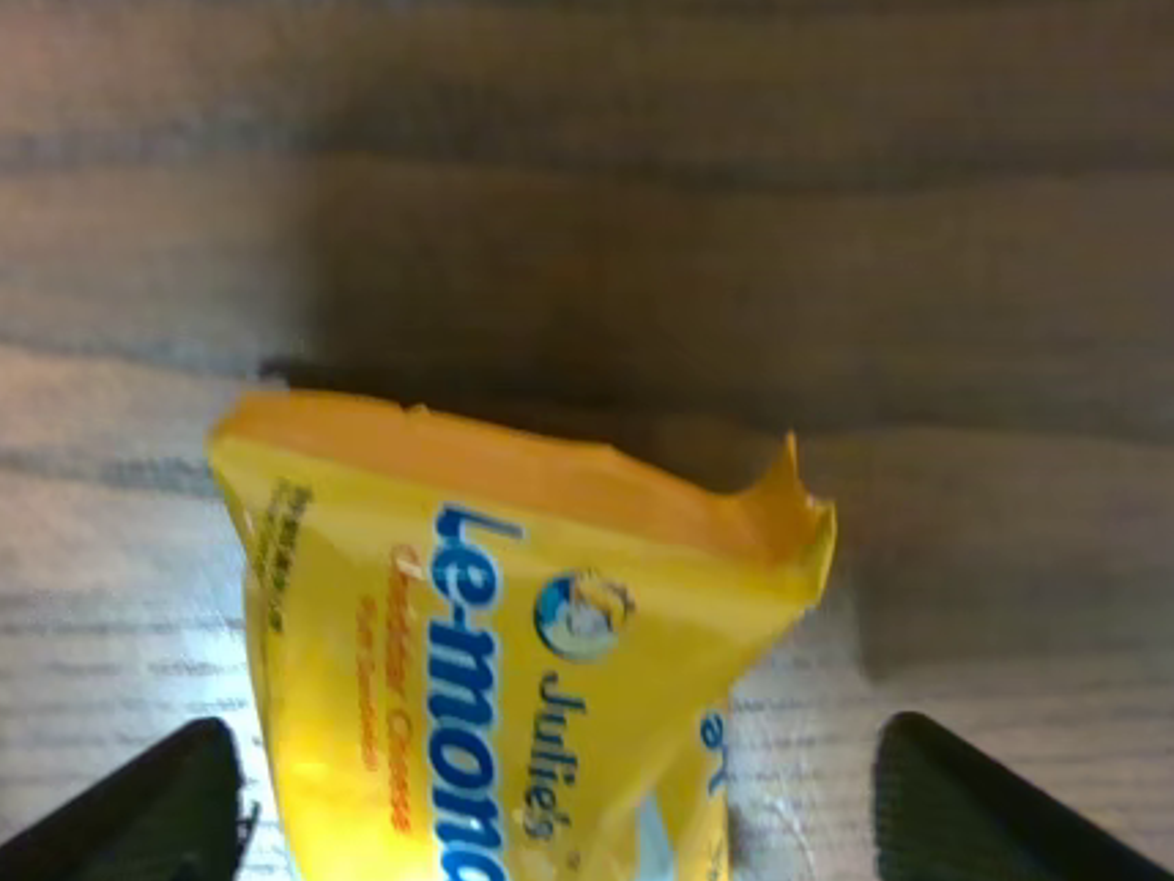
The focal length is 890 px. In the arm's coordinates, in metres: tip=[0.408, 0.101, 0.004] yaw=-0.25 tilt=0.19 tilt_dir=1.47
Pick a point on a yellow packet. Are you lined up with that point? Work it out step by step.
Yellow packet: at (518, 600)
Where the gripper would land: (542, 789)
Error right in the image ≈ -0.002 m
Error up in the image ≈ 0.025 m
Image right, in the arm's axes = (cos(yaw), sin(yaw)) = (cos(-0.25), sin(-0.25)) = (0.969, -0.247)
Image up, in the arm's axes = (-sin(yaw), cos(yaw)) = (0.247, 0.969)
Move = error right × image right + error up × image up = -0.002 × (0.969, -0.247) + 0.025 × (0.247, 0.969) = (0.004, 0.025) m
Goal = tip + move = (0.408, 0.101) + (0.004, 0.025) = (0.412, 0.126) m
Distance to move = √(0.004² + 0.025²) = 0.025 m
Lined up (within 0.02 m)? 0.025 ≥ 0.02, so no
